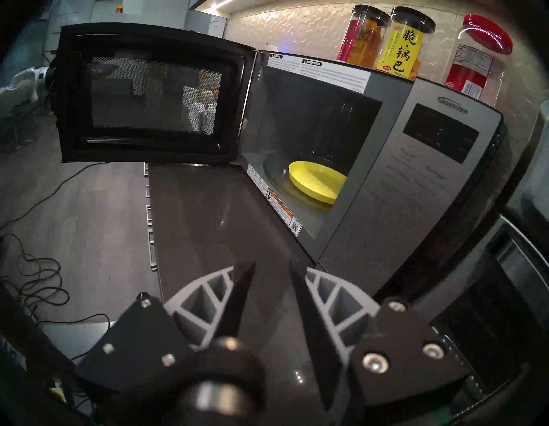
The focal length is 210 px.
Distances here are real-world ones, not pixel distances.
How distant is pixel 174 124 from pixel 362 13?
1.664 ft

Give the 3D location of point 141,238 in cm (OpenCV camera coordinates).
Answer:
(-86.9, 20.4, 132.0)

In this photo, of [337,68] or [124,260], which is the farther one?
[124,260]

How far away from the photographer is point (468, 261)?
14.6cm

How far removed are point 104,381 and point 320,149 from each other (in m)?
0.752

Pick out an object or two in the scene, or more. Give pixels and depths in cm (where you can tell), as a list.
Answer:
- plate [317, 181]
- microwave [422, 177]: 17.3 cm

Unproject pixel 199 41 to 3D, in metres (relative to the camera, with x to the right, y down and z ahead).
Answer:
(-0.147, -0.339, 0.378)

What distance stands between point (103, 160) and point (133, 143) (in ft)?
0.264

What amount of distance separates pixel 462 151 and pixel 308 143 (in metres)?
0.563

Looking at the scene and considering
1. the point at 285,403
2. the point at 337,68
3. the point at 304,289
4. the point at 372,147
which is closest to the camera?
the point at 304,289

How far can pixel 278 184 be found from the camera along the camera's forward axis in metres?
0.457

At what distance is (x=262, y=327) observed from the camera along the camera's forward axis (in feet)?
0.838

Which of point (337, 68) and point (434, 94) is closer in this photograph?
point (434, 94)

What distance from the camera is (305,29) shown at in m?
0.803

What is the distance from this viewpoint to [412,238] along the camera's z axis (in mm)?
184

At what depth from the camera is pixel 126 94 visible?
38.8cm

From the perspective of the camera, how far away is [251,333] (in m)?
0.246

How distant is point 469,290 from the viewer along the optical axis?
143 millimetres
